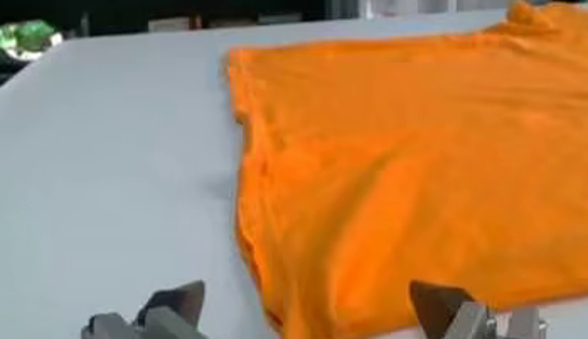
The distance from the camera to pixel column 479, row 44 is 0.59m.
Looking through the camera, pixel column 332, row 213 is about 0.32m away.
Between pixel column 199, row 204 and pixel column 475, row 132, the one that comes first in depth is pixel column 199, row 204.
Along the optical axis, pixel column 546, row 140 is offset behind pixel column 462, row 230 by 0.09m.
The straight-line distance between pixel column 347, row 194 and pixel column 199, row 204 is 0.09m.
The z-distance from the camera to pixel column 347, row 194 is 0.34m.
